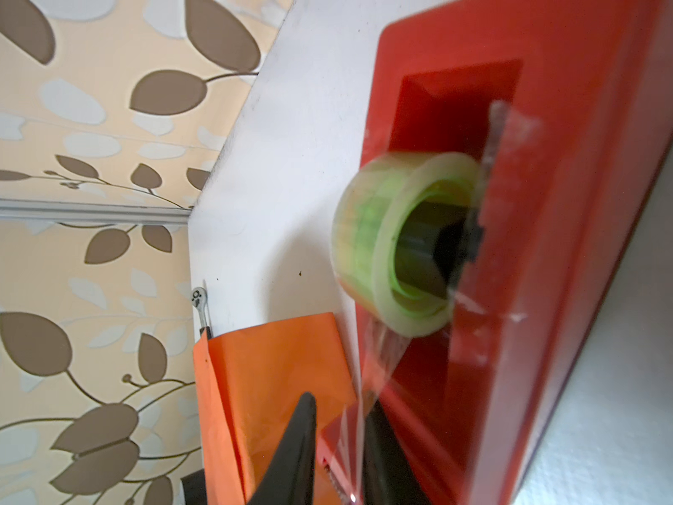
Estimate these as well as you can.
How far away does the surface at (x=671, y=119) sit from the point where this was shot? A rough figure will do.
I'd say 0.07 metres.

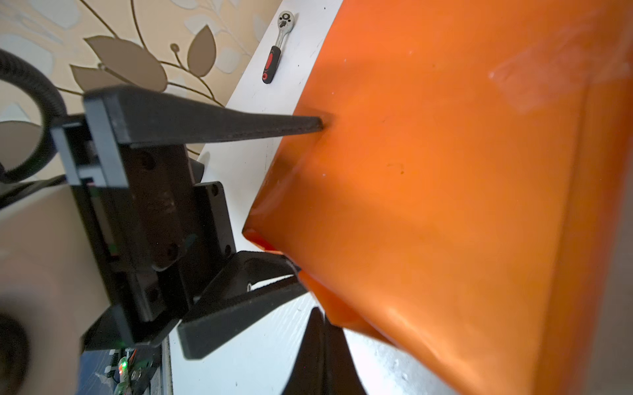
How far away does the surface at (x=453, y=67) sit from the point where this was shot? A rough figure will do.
I'd say 0.07 metres.

